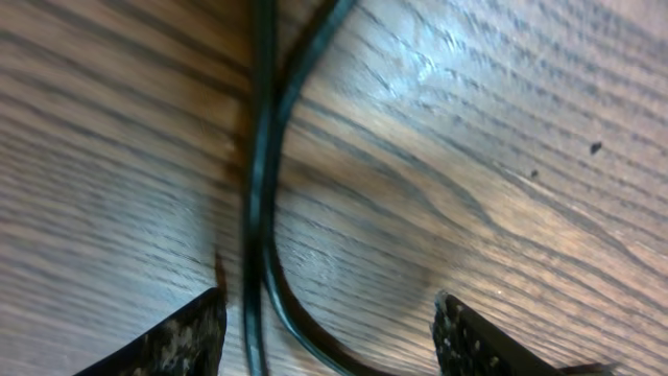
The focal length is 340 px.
Q1. Please compute the straight-line distance between the surface at (195, 194) and the surface at (308, 39). Use centimetres.
A1. 4.5cm

Q2. hey which is further back, the surface at (267, 74) or the surface at (576, 203)
A2. the surface at (576, 203)

Q3. Distance of the surface at (317, 148) from the lens (centimetres)?
A3. 8.0cm

Q4. Which object lies further away from the lens, the surface at (241, 341) or the surface at (308, 39)?
A4. the surface at (241, 341)

Q5. please estimate depth for the surface at (60, 300)
Use centimetres.
A5. 9.5cm

Q6. I'd like the distance from the camera to the surface at (195, 194). Use centimetres.
A6. 8.3cm

Q7. Calculate the distance from the surface at (576, 203) to the surface at (267, 74). Use centimetres.
A7. 8.8cm

